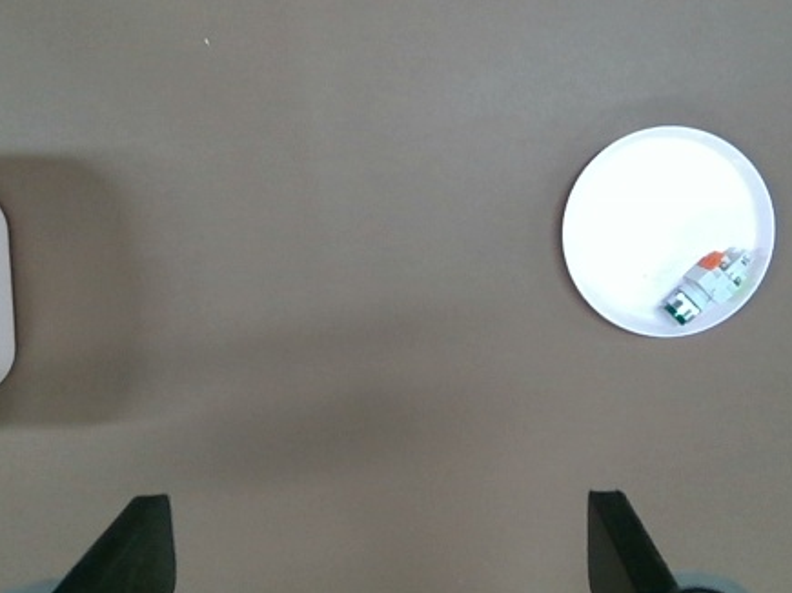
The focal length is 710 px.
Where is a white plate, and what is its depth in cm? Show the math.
Location: (670, 193)
Opposite edges: (563, 231), (774, 231)
Apparent size = 774 − 563 = 211 px
Actual size ≈ 18.5 cm
Distance = focal length × actual size ÷ apparent size = 710 × 18.5 ÷ 211 = 62.3 cm
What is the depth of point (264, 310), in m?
0.650
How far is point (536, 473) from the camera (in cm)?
65.6
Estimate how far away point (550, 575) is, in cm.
66.5
